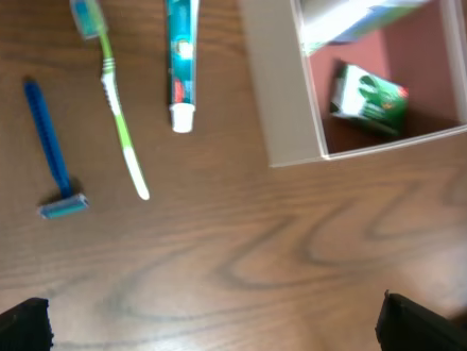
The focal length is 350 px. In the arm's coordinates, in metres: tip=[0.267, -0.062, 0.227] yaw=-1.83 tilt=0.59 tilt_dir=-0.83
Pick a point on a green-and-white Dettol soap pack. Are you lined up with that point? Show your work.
Green-and-white Dettol soap pack: pixel (368, 100)
Where the gripper would land: (119, 235)
Error right in the picture ≈ 0.262 m
Error up in the picture ≈ 0.145 m
Picture right, in the arm's axes = (cos(yaw), sin(yaw)) = (cos(-1.83), sin(-1.83)) = (-0.256, -0.967)
Picture up, in the arm's axes = (-sin(yaw), cos(yaw)) = (0.967, -0.256)
Move = error right × picture right + error up × picture up = 0.262 × (-0.256, -0.967) + 0.145 × (0.967, -0.256) = (0.073, -0.290) m
Goal = tip + move = (0.267, -0.062) + (0.073, -0.290) = (0.340, -0.352) m
Distance to move = √(0.073² + (-0.290)²) = 0.299 m
Lined up (within 0.02 m)? 0.299 ≥ 0.02, so no
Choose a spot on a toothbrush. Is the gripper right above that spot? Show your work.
Toothbrush: pixel (90, 21)
Where the gripper would land: (119, 235)
Error right in the picture ≈ -0.030 m
Error up in the picture ≈ 0.190 m
Picture right, in the arm's axes = (cos(yaw), sin(yaw)) = (cos(-1.83), sin(-1.83)) = (-0.256, -0.967)
Picture up, in the arm's axes = (-sin(yaw), cos(yaw)) = (0.967, -0.256)
Move = error right × picture right + error up × picture up = -0.030 × (-0.256, -0.967) + 0.190 × (0.967, -0.256) = (0.191, -0.020) m
Goal = tip + move = (0.267, -0.062) + (0.191, -0.020) = (0.458, -0.082) m
Distance to move = √(0.191² + (-0.020)²) = 0.192 m
Lined up (within 0.02 m)? 0.192 ≥ 0.02, so no
